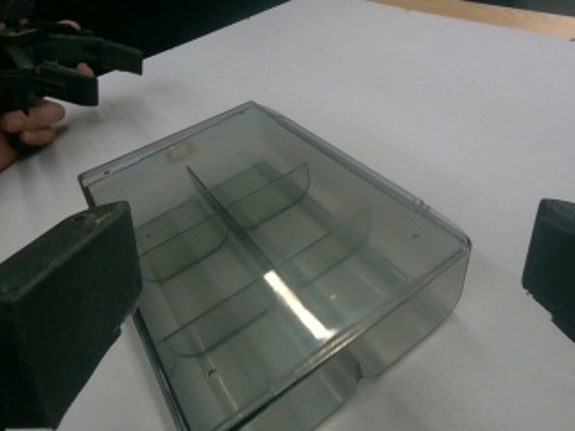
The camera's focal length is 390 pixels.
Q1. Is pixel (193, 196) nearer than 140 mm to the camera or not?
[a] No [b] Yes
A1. a

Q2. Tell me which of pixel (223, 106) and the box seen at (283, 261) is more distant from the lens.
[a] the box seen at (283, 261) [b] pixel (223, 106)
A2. b

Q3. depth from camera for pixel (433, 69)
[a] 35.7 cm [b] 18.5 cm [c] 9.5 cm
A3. a

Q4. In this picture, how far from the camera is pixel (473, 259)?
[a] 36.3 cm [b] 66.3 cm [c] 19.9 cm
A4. c

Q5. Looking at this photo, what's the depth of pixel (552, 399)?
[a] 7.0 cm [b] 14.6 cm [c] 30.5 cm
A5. b

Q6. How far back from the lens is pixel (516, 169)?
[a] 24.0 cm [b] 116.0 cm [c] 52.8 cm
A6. a

